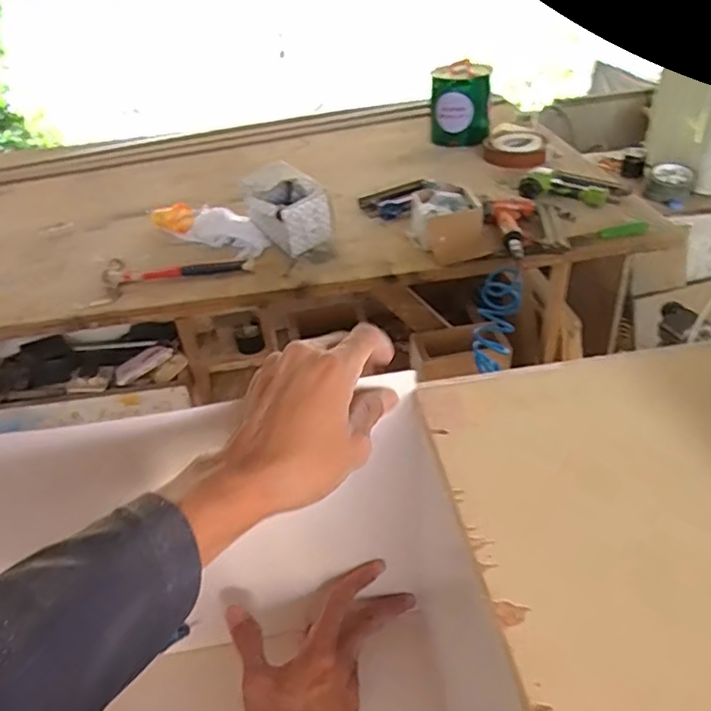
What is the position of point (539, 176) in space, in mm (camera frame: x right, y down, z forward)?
(434, -423, 1437)

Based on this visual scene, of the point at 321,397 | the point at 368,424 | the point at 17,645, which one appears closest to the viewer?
the point at 17,645

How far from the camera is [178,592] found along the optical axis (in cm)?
30.7

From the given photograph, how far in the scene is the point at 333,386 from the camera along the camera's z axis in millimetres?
359

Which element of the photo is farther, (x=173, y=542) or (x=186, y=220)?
(x=186, y=220)

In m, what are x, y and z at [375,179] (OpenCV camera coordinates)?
(0.052, -0.457, 1.580)

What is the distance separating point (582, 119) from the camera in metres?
2.32

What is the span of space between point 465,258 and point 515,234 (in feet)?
0.37

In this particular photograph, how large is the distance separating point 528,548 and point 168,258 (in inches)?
45.67

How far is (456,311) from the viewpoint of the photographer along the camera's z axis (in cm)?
252.4

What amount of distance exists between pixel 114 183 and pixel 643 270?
1758 mm

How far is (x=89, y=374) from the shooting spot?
4.201 ft

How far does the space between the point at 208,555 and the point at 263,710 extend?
0.652ft

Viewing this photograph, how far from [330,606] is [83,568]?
0.948ft

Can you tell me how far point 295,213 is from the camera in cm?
126.8

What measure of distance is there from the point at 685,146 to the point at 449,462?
1548 millimetres

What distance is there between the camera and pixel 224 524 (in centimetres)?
32.3

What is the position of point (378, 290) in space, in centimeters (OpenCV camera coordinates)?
(4.9, -13.7, 128.6)

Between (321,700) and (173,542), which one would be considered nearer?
(173,542)

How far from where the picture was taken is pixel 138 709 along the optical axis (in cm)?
51.9

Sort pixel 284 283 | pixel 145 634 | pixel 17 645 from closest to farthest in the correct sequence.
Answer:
pixel 17 645 < pixel 145 634 < pixel 284 283

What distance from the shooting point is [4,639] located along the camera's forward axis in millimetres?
254

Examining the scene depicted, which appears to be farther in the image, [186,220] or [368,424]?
[186,220]
